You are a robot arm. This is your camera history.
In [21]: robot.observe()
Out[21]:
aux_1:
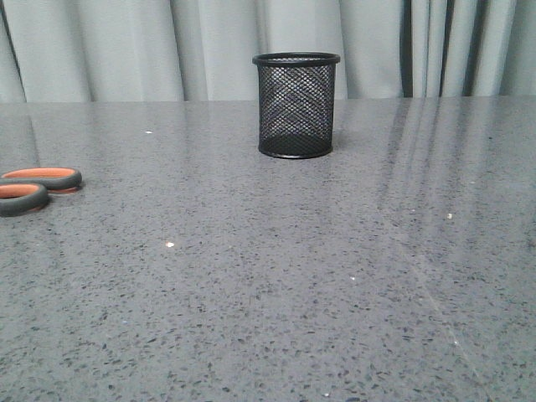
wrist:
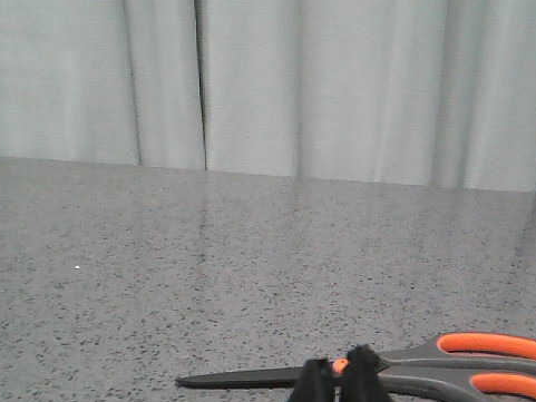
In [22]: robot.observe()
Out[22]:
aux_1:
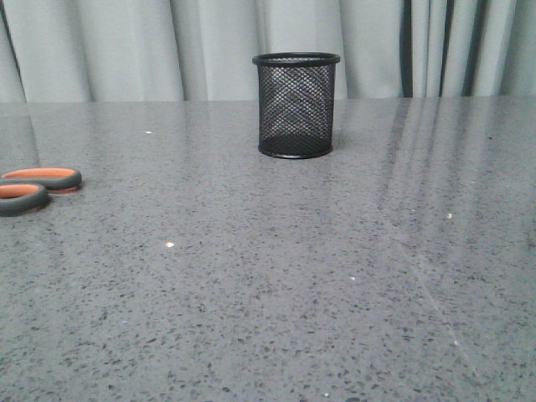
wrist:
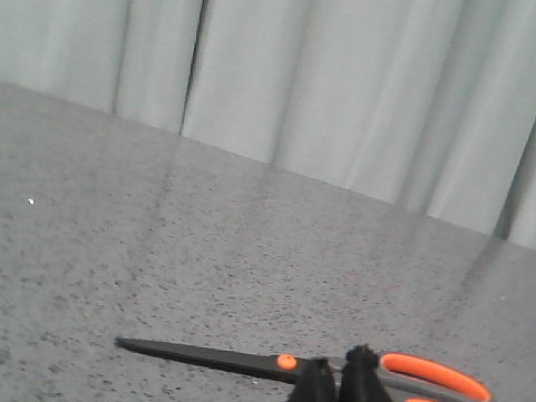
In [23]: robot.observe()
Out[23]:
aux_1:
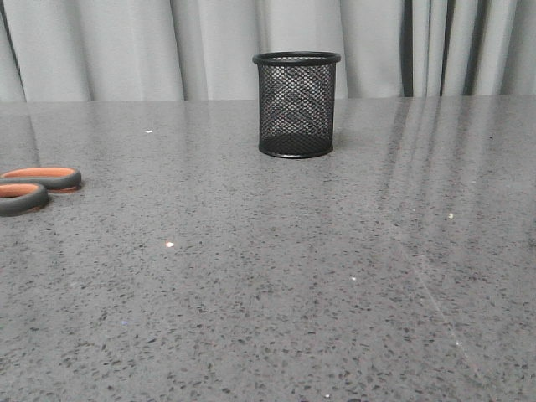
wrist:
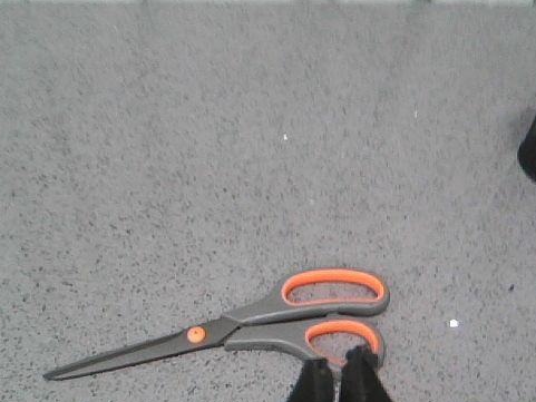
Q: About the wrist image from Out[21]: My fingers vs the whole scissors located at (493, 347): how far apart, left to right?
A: Right: 9.0 cm.
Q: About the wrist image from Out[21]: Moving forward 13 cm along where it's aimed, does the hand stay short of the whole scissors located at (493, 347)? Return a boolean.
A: True
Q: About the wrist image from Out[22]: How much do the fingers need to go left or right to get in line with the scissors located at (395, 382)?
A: Right: 3.3 cm.
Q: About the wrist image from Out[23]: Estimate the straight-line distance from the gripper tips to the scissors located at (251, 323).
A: About 22.0 cm.
